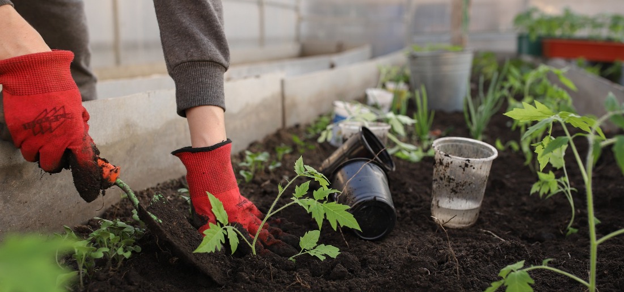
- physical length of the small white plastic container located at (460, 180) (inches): 4.7
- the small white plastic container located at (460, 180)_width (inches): 2.8
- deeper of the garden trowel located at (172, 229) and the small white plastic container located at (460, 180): small white plastic container
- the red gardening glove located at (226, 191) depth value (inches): 29.5
